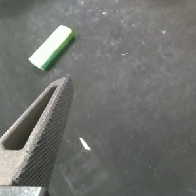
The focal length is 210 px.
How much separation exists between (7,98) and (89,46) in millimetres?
154

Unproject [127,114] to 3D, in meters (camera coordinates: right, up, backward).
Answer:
(0.041, -0.022, -0.287)

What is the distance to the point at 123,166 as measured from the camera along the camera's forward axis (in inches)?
10.26

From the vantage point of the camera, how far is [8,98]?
0.36m

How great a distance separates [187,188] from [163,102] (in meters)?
0.11

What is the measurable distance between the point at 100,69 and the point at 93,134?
0.339 ft

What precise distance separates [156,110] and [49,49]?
0.20m

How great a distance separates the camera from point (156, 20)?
0.34 m

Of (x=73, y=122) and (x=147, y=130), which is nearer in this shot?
(x=147, y=130)

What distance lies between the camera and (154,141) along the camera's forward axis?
0.853ft

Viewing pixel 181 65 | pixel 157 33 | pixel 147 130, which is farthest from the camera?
pixel 157 33

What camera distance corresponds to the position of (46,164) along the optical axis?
0.10 metres

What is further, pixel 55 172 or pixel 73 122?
pixel 73 122

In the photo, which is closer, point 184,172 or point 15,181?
point 15,181

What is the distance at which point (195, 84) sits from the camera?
0.892ft

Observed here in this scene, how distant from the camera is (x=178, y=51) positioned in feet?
0.99

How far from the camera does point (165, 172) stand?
24.1 cm

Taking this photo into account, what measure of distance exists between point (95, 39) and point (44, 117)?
11.10 inches

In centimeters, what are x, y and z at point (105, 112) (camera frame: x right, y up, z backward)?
(1.1, -2.0, -30.0)

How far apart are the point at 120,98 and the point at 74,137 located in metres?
0.08

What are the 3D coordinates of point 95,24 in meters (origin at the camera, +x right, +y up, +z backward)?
(-0.004, 0.129, -0.379)

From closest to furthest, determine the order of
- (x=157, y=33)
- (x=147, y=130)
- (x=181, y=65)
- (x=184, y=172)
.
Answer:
(x=184, y=172)
(x=147, y=130)
(x=181, y=65)
(x=157, y=33)

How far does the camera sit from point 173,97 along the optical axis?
27.5cm
